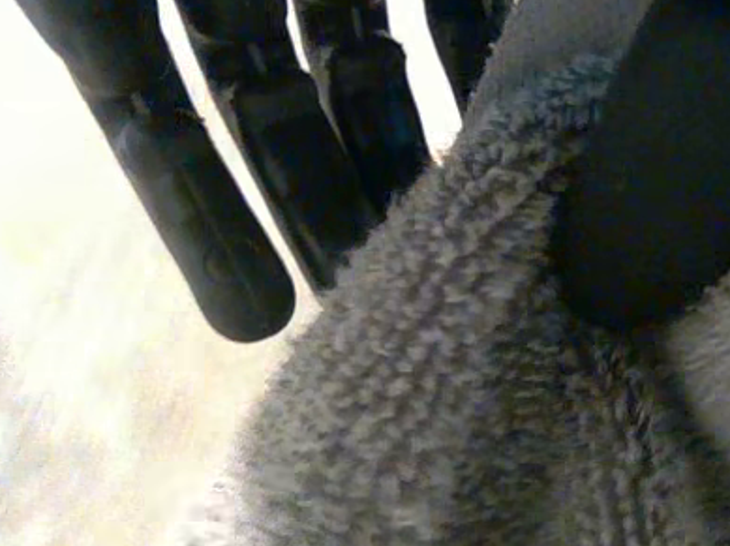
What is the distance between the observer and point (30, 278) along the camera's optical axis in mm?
522

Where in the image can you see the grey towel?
(500, 516)

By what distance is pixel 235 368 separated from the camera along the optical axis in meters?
0.518

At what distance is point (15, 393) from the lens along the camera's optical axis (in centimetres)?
51.6

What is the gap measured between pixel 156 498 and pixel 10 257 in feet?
0.622

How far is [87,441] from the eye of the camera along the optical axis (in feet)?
1.684

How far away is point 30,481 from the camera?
51.1cm

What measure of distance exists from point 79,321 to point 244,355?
0.368 feet

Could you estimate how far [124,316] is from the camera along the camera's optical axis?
521mm

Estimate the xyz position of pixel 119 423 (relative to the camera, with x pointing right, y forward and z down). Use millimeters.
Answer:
(-165, 515, 103)

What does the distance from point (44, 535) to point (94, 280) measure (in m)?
0.175

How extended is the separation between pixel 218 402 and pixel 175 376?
0.034 meters

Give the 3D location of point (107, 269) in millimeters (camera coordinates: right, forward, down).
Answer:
(-173, 523, -2)

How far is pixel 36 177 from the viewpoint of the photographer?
52.8cm

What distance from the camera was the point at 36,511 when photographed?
0.509 m
